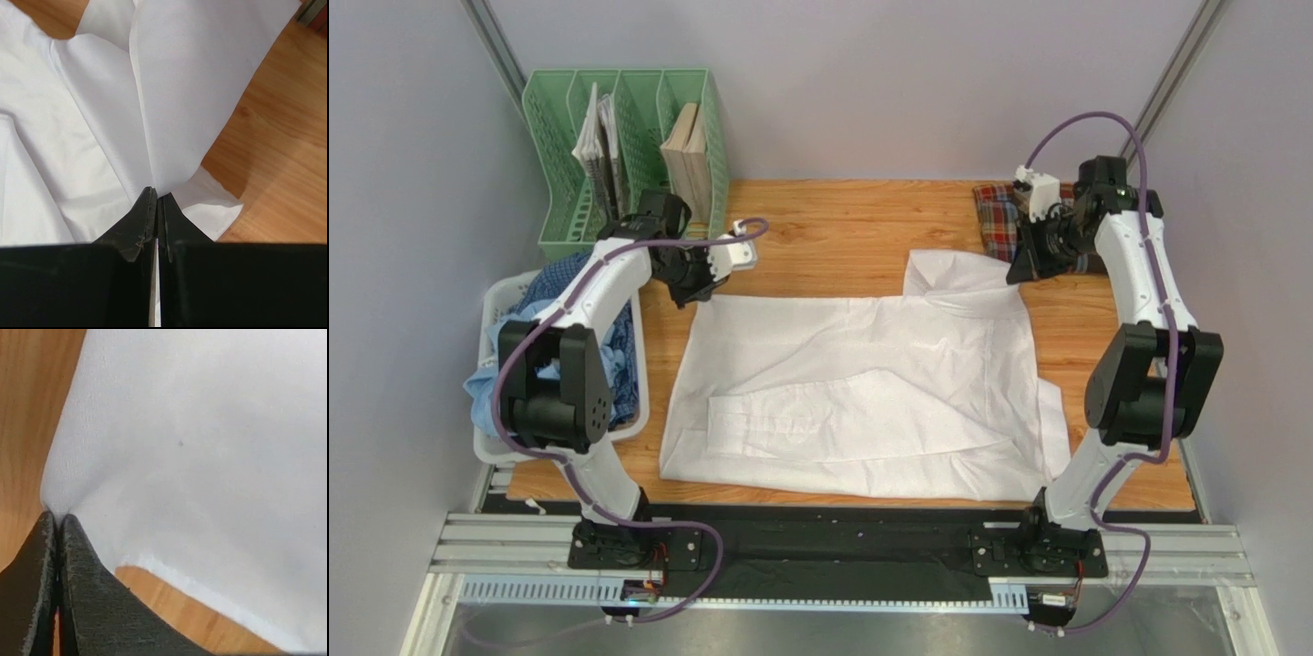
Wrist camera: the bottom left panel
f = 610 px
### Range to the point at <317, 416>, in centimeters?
22.6 cm

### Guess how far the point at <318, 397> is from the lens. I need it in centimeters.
22.4 cm

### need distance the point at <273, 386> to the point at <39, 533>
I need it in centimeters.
12.2 cm

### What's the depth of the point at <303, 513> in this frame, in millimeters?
237 mm

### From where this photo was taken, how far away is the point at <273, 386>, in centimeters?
22.1 cm

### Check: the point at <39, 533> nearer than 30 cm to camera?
Yes

